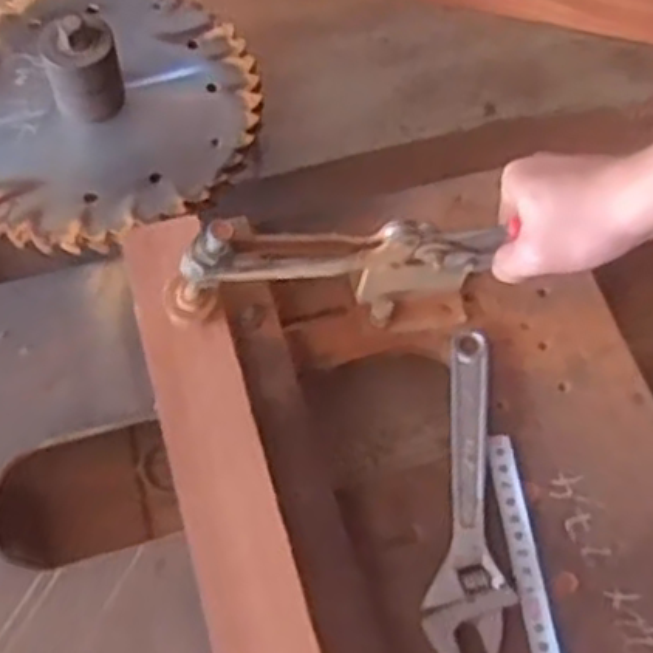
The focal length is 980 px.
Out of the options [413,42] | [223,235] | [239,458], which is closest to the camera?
[223,235]

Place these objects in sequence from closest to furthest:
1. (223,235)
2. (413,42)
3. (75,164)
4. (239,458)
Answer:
(223,235) → (239,458) → (75,164) → (413,42)

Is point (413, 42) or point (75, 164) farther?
point (413, 42)

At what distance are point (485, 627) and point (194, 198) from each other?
0.324 m

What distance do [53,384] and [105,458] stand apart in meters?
0.062

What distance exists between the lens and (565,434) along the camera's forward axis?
630mm

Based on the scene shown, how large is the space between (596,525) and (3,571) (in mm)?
345

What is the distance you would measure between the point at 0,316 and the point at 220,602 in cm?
24.3

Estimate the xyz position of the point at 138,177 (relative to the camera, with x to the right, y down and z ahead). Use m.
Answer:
(-0.131, -0.105, 0.673)

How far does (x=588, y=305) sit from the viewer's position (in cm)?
66.5

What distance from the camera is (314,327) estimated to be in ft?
2.137

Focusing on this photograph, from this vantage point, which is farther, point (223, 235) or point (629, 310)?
point (629, 310)

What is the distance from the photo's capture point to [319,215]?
0.694m

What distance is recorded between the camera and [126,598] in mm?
576

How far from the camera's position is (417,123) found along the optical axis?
797 millimetres

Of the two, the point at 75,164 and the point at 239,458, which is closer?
the point at 239,458

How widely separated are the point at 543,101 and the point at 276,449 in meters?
0.402

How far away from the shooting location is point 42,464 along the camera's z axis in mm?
647

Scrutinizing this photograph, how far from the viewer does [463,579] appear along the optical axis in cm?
57.5

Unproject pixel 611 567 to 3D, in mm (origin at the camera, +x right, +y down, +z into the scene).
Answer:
(164, 136, 590)

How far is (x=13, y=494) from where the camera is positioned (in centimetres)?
63.6

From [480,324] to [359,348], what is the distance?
0.268 feet

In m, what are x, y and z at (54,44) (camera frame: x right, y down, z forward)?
(-0.180, -0.188, 0.633)
